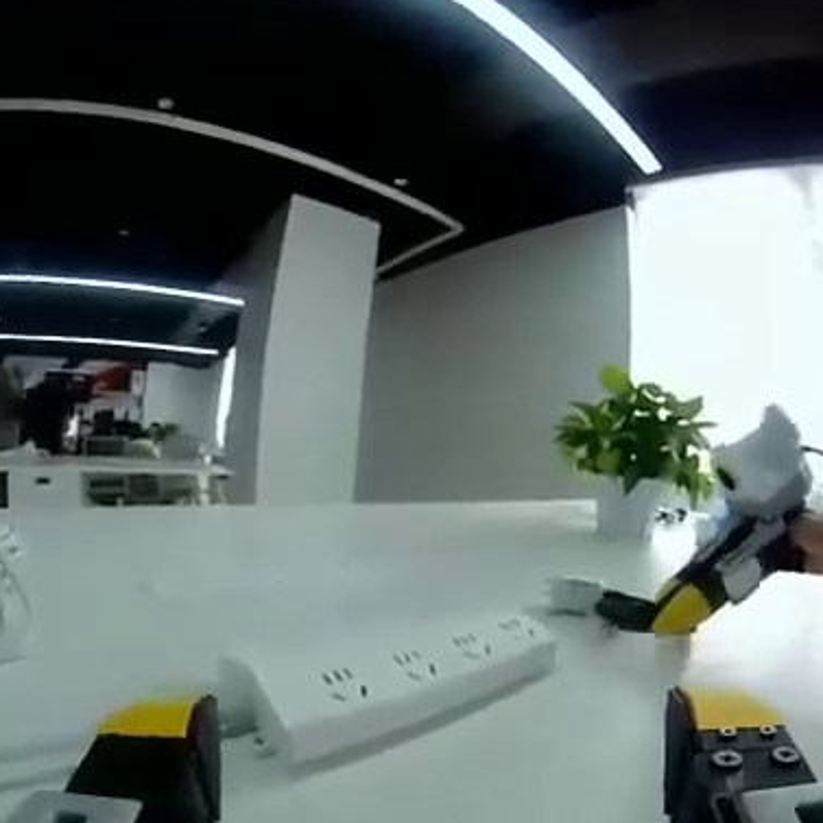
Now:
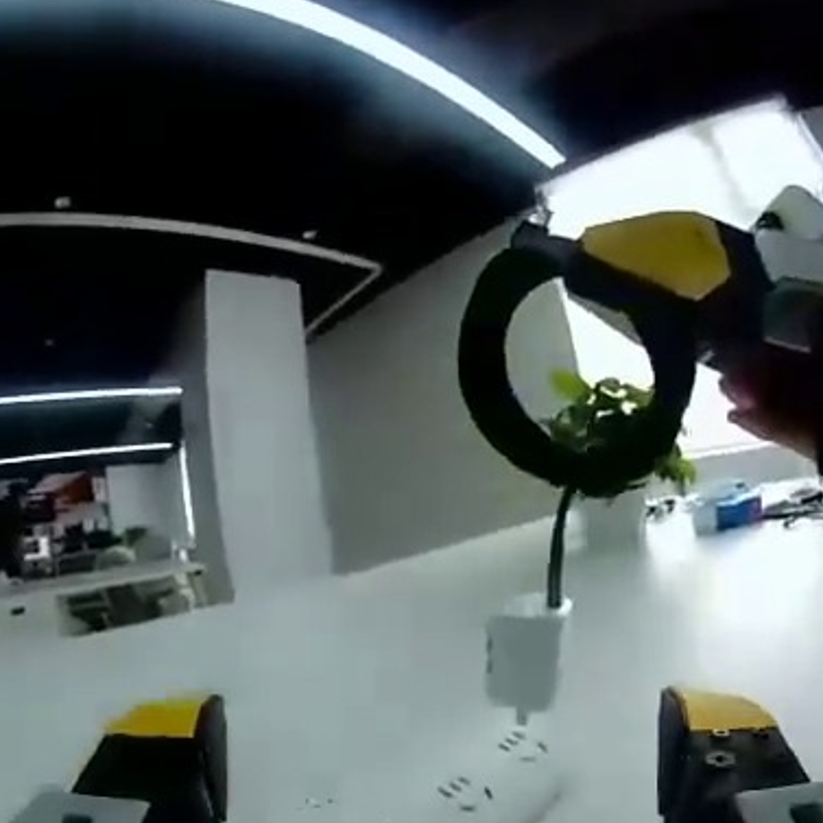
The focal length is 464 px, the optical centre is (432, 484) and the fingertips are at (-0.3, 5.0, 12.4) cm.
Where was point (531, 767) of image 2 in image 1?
[523, 643]
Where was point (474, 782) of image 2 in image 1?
[478, 640]
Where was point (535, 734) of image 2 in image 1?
[528, 624]
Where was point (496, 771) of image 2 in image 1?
[496, 637]
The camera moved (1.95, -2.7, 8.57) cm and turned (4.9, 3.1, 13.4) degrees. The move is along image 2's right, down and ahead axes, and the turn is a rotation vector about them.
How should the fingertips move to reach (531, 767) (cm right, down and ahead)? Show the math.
Match in image 1: (523, 643)
Lens distortion: too large to triangulate
Depth ≈ 19.6 cm
Right of the camera ≈ 5.0 cm
Down from the camera ≈ 14.1 cm
From the fingertips = (right, down, depth) − fingertips = (5.0, 14.1, 19.6) − (-0.3, 5.0, 12.4) = (5.3, 9.1, 7.2) cm
Between the fingers? no
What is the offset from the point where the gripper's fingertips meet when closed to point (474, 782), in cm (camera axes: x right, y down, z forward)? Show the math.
Match in image 1: (478, 640)
Lens distortion: too large to triangulate
Depth ≈ 18.5 cm
Right of the camera ≈ 2.0 cm
Down from the camera ≈ 14.0 cm
From the fingertips = (right, down, depth) − fingertips = (2.0, 14.0, 18.5) − (-0.3, 5.0, 12.4) = (2.3, 9.0, 6.1) cm
Between the fingers? no
